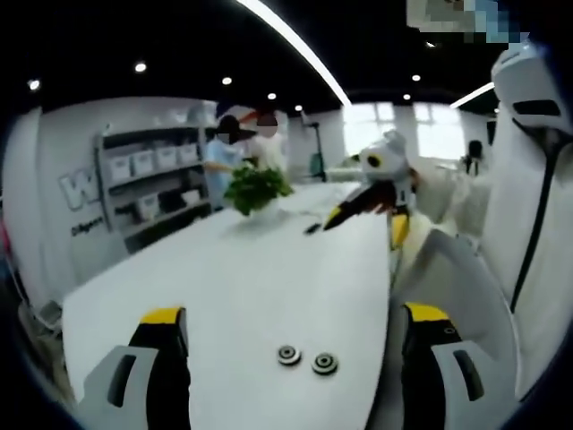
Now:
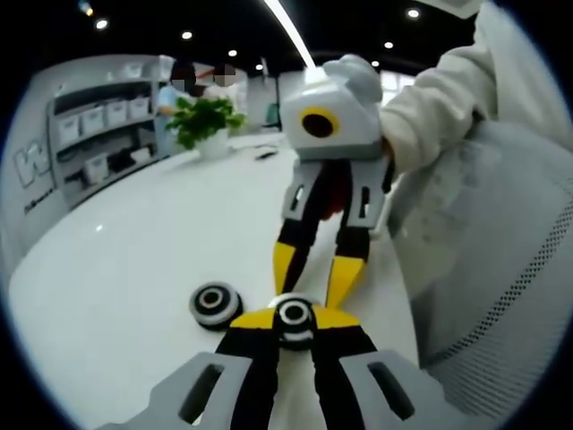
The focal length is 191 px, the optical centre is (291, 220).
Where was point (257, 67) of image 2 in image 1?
[296, 108]
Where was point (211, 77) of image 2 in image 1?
[254, 122]
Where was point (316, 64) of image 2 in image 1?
[352, 103]
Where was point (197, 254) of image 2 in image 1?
[272, 325]
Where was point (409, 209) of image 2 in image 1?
[405, 296]
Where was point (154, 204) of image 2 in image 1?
[228, 276]
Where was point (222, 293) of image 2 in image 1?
[291, 350]
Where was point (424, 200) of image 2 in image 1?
[414, 293]
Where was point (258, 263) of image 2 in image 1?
[308, 333]
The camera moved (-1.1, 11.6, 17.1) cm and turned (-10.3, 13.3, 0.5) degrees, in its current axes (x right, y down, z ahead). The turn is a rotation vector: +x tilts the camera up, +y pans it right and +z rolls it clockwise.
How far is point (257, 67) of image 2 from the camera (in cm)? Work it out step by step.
Match in image 1: (296, 108)
Lens distortion: too large to triangulate
Depth by eye ≈ 363.7 cm
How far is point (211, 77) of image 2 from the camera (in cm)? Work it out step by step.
Match in image 1: (254, 122)
Lens distortion: too large to triangulate
Depth by eye ≈ 259.7 cm
